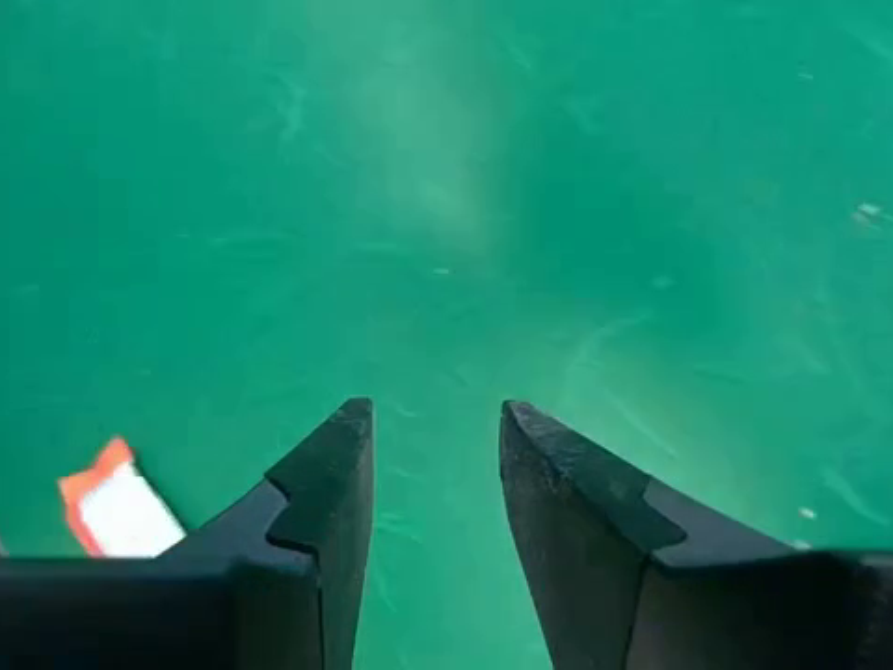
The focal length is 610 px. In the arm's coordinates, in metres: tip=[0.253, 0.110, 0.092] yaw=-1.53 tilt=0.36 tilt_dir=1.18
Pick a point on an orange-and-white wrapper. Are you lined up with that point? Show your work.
Orange-and-white wrapper: at (121, 510)
Where the gripper would land: (519, 333)
Error right in the picture ≈ -0.156 m
Error up in the picture ≈ -0.083 m
Picture right, in the arm's axes = (cos(yaw), sin(yaw)) = (cos(-1.53), sin(-1.53)) = (0.041, -0.999)
Picture up, in the arm's axes = (-sin(yaw), cos(yaw)) = (0.999, 0.041)
Move = error right × picture right + error up × picture up = -0.156 × (0.041, -0.999) + (-0.083) × (0.999, 0.041) = (-0.089, 0.152) m
Goal = tip + move = (0.253, 0.110) + (-0.089, 0.152) = (0.164, 0.262) m
Length of the move = √((-0.089)² + 0.152²) = 0.176 m
Lined up (within 0.02 m)? 0.176 ≥ 0.02, so no
